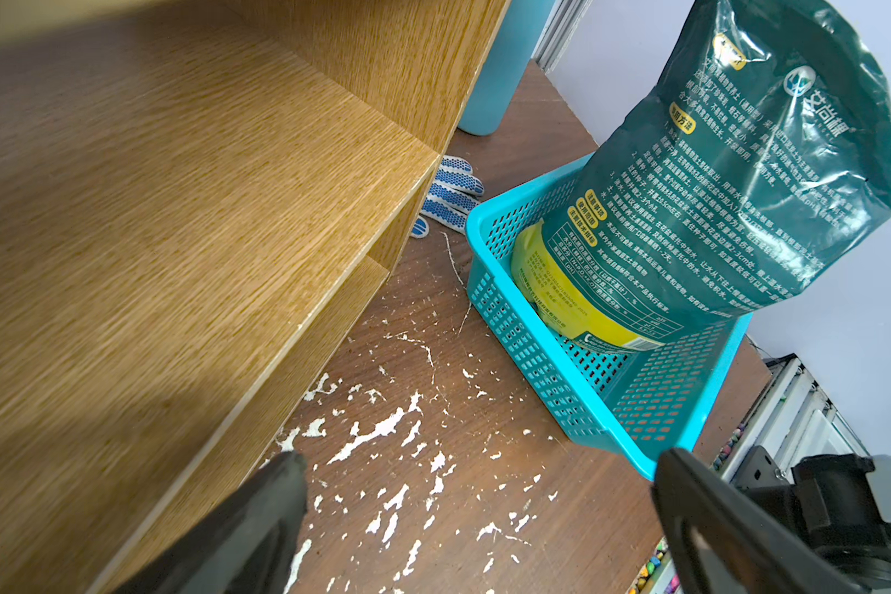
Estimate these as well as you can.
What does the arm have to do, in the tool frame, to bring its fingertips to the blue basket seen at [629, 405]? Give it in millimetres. 166 millimetres right, 218 millimetres down and 223 millimetres forward
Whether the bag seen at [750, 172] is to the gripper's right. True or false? True
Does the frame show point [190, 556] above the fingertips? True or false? False
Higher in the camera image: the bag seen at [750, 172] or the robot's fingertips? The bag seen at [750, 172]
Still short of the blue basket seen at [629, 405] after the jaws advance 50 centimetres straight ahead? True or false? False
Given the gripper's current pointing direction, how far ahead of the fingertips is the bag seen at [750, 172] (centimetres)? 21.3 centimetres
